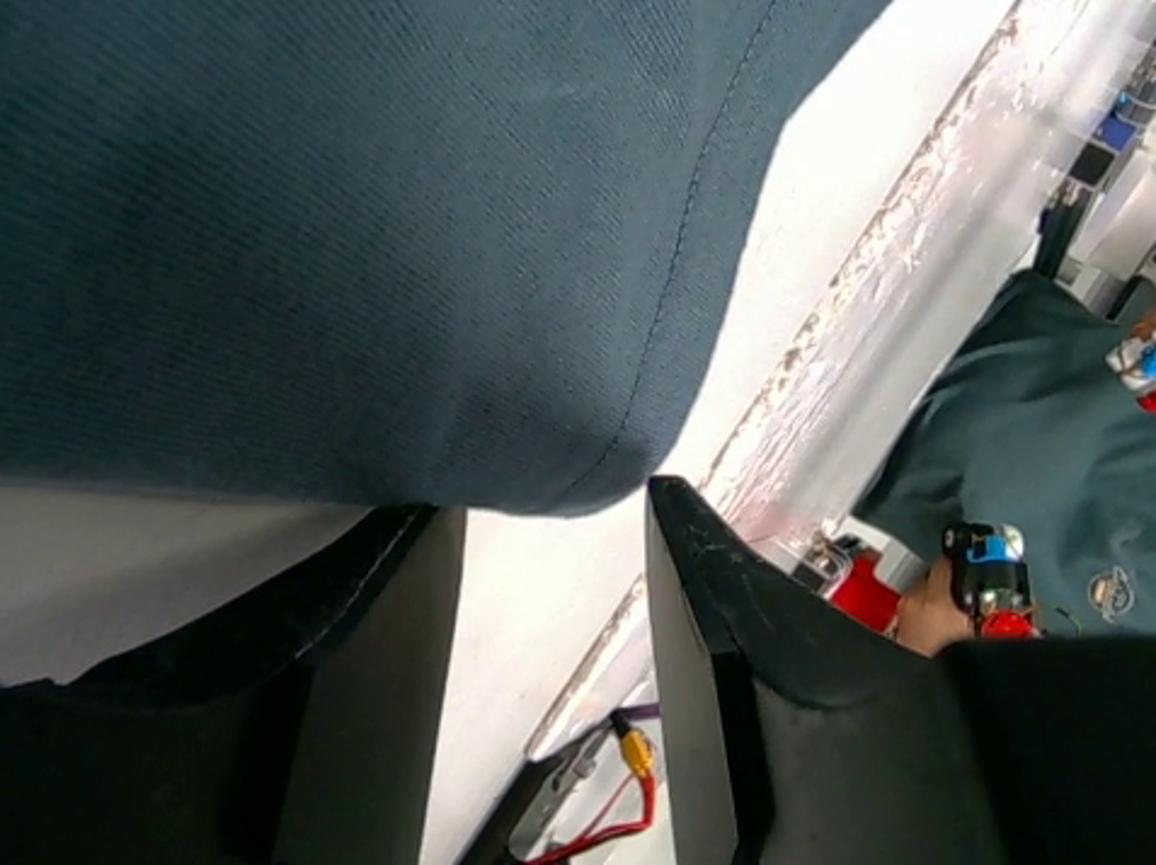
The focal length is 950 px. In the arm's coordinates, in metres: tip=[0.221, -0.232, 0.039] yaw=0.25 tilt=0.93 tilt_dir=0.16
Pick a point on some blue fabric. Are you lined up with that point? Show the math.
Blue fabric: at (301, 141)
Where the gripper would land if lowered vertically: (552, 490)
Gap right in the picture ≈ -0.018 m
Gap up in the picture ≈ 0.078 m
Picture right, in the arm's axes = (cos(yaw), sin(yaw)) = (cos(0.25), sin(0.25)) = (0.969, 0.247)
Picture up, in the arm's axes = (-sin(yaw), cos(yaw)) = (-0.247, 0.969)
Move = gap right * picture right + gap up * picture up = -0.018 * (0.969, 0.247) + 0.078 * (-0.247, 0.969) = (-0.037, 0.071) m
New position = tip + move = (0.221, -0.232) + (-0.037, 0.071) = (0.184, -0.161) m
Length of the move = sqrt((-0.037)^2 + 0.071^2) = 0.080 m
Lined up (within 0.02 m)? 0.080 >= 0.02, so no
